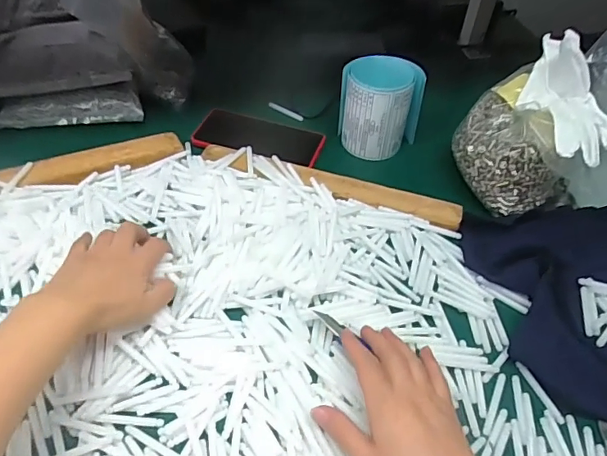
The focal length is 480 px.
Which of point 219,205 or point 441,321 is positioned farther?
point 219,205

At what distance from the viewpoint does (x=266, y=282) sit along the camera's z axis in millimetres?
478

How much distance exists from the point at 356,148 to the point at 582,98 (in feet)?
0.843

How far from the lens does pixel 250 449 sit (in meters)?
0.377

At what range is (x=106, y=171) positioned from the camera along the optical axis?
56.7 centimetres

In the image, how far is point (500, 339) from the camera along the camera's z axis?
45.3 cm

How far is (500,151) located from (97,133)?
0.507m

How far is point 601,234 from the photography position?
1.692 feet

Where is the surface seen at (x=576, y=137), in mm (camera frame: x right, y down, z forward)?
(268, -89, 476)

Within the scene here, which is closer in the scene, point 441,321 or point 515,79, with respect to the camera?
point 441,321

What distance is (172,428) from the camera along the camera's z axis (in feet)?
1.262

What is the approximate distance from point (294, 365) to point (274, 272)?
0.326 feet

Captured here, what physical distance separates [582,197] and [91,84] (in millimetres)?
613

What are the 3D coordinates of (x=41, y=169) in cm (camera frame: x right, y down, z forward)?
(-30.1, -6.7, 55.6)

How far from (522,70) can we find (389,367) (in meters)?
0.391

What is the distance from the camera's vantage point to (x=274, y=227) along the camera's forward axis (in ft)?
1.703

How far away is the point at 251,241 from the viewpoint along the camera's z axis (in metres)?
0.506

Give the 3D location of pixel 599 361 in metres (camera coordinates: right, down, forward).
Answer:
(0.267, 0.120, 0.437)

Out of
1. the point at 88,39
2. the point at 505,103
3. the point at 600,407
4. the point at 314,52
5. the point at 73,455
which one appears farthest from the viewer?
the point at 314,52

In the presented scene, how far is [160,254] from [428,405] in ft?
0.905

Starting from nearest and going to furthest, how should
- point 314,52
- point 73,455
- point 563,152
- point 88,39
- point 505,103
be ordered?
point 73,455 < point 563,152 < point 505,103 < point 88,39 < point 314,52

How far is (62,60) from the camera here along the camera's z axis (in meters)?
0.624

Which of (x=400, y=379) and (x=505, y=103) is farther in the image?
(x=505, y=103)
